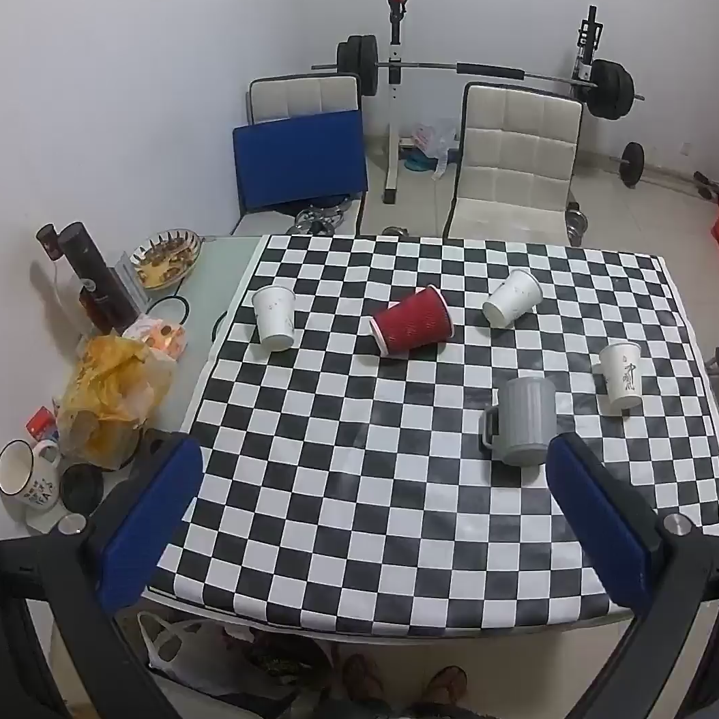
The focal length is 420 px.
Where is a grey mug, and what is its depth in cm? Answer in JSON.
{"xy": [522, 426], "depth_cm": 49.5}
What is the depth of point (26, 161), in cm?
47.2
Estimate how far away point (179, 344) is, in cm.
64.7
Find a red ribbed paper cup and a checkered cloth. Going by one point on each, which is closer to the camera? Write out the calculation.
Red ribbed paper cup: at (419, 321), depth ≈ 61.3 cm
Checkered cloth: at (351, 506), depth ≈ 50.2 cm
Depths: 50.2 < 61.3
Closer to the camera: checkered cloth
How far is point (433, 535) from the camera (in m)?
0.472
